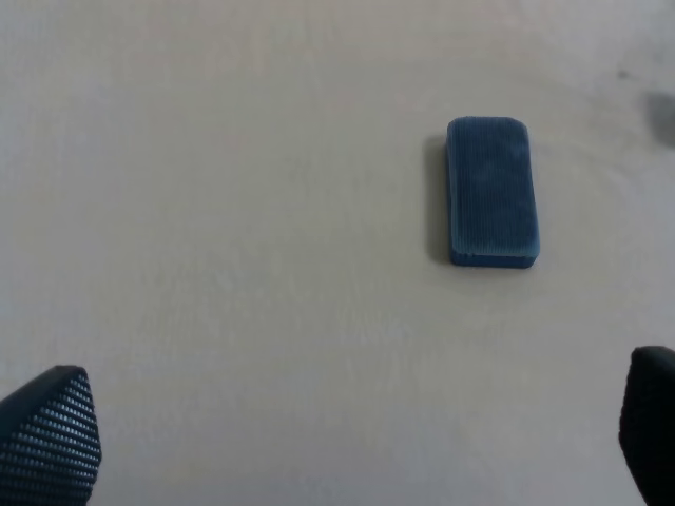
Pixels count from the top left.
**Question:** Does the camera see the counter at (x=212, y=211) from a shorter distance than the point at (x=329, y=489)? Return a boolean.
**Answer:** False

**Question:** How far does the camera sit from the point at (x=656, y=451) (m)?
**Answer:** 0.11 m.

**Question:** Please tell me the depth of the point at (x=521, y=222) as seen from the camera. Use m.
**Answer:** 0.41 m.

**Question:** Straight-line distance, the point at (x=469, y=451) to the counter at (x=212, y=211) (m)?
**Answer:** 0.23 m.

